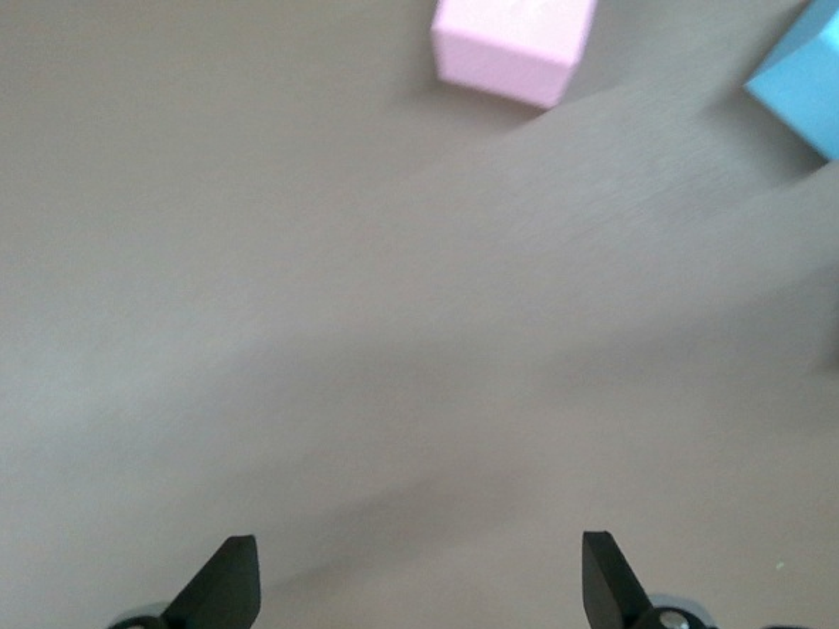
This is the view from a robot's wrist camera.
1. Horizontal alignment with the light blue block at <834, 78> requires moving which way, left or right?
Right.
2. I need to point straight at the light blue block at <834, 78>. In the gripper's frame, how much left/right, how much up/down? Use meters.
Right by 0.170 meters, up by 0.162 meters.
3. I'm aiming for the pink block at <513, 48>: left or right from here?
Right.
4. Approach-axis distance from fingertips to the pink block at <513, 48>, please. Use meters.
0.083 meters.
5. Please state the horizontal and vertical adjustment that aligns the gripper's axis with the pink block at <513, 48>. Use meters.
Right by 0.035 meters, up by 0.173 meters.
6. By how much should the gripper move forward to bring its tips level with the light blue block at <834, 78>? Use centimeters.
8.3 centimeters.
